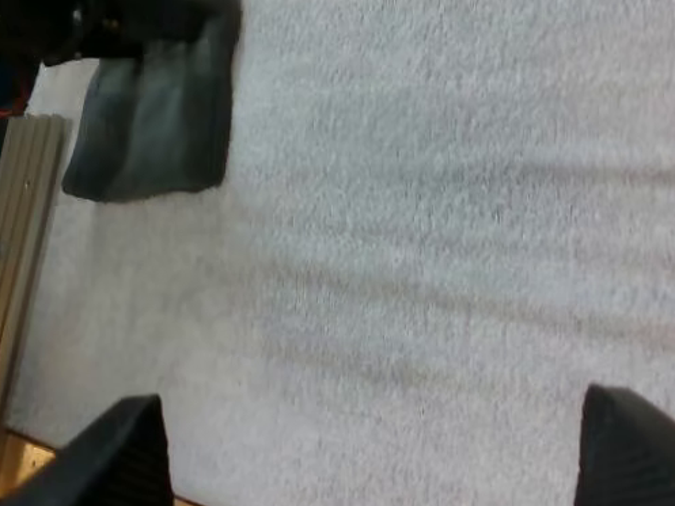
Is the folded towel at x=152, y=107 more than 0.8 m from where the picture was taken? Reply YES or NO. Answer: NO.
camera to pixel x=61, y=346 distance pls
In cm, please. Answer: Roughly 63.6 cm from the viewpoint.
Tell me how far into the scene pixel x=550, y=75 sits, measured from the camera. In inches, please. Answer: I'd estimate 15.2 in.
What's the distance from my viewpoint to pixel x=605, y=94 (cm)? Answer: 36.8 cm from the camera.
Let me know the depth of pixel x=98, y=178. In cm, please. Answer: I'd estimate 62.4 cm.
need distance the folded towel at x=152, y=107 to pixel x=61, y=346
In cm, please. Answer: approx 19.8 cm
